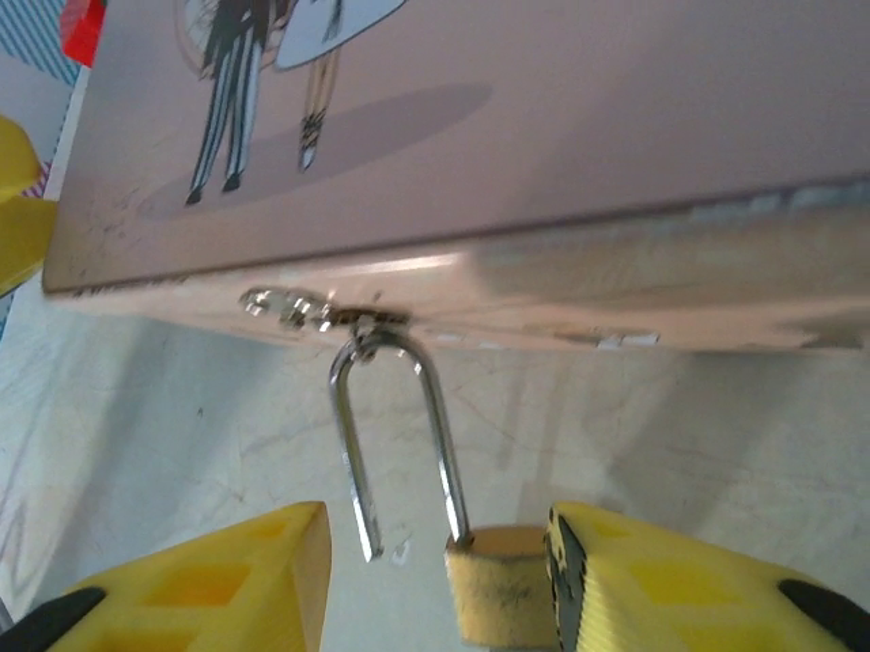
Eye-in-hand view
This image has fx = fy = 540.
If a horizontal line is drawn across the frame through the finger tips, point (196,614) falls below it.
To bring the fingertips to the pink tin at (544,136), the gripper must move 0.5 inches right, 2.6 inches up and 0.1 inches back.
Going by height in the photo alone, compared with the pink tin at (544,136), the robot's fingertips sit lower.
